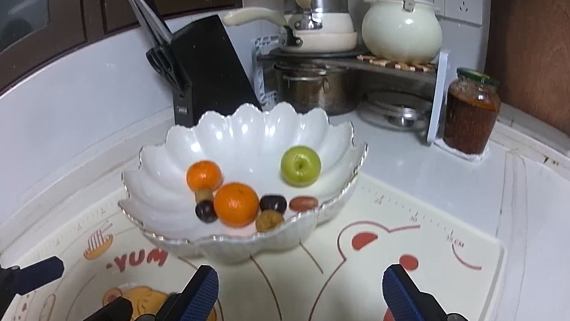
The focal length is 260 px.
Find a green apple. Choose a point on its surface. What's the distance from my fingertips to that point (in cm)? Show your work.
Where the fingertips would meet: pixel (302, 269), depth ~ 12.9 cm
Green apple: pixel (301, 164), depth ~ 29.5 cm
Ahead = object depth - fingertip depth = 29.5 - 12.9 = 16.6 cm
Right of the fingertips ~ 0.1 cm
Down from the fingertips ~ -7.5 cm
Distance = sqrt(ahead**2 + right**2 + down**2) = sqrt(16.6**2 + 0.1**2 + (-7.5)**2) = 18.2 cm
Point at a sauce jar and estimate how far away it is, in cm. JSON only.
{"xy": [473, 102], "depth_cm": 32.9}
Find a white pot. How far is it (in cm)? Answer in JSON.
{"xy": [401, 28], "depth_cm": 35.0}
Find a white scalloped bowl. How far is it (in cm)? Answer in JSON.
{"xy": [249, 143], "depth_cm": 38.5}
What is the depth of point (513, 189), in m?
0.31
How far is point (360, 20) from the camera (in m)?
0.51
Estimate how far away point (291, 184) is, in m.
0.32
